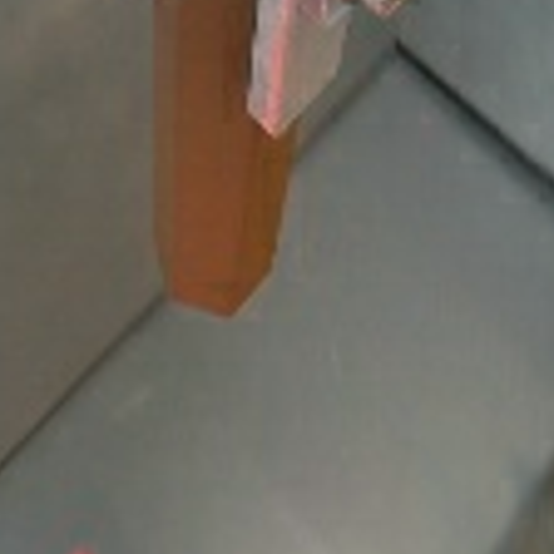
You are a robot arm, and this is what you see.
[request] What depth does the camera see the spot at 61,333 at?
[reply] Somewhere near 429 millimetres.
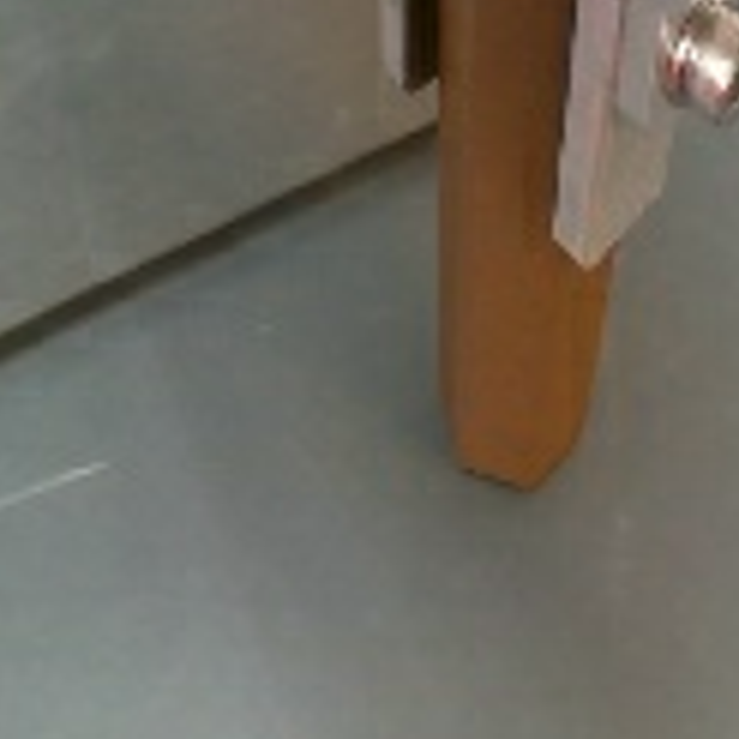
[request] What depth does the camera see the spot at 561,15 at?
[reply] Somewhere near 125 millimetres.
